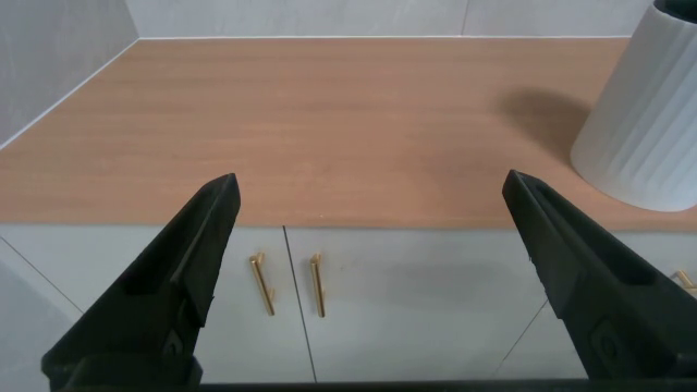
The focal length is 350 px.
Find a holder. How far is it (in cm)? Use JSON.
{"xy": [643, 121], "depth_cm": 37.9}
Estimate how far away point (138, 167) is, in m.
0.492
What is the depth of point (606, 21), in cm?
83.2
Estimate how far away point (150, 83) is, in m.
0.686
